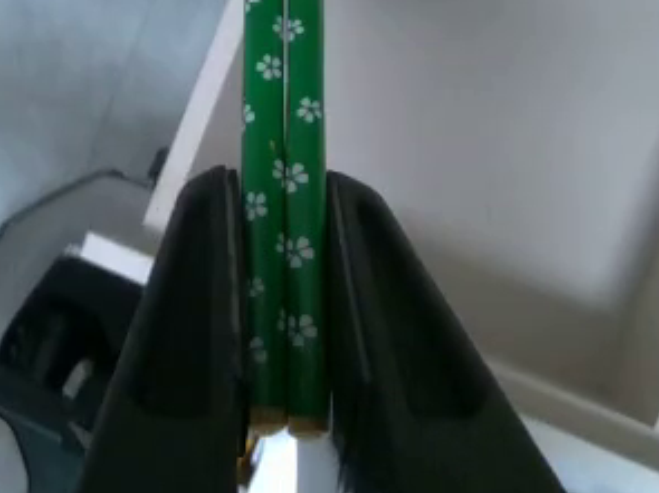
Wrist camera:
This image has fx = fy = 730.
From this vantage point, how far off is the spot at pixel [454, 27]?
The distance from the camera to the spot at pixel [454, 27] is 604 mm.
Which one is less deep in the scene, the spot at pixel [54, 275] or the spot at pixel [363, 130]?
Checking the spot at pixel [54, 275] against the spot at pixel [363, 130], the one with less depth is the spot at pixel [363, 130].
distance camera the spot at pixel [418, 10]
The distance from the camera to the spot at pixel [418, 10] is 606 mm.
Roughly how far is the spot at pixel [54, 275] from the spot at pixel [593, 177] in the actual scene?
Straight-line distance, the spot at pixel [54, 275] to the spot at pixel [593, 177]: 541 mm.
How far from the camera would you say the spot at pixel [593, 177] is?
The depth of the spot at pixel [593, 177] is 597 mm.
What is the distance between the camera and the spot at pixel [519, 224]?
From where the picture was taken, the spot at pixel [519, 224] is about 605 mm away.
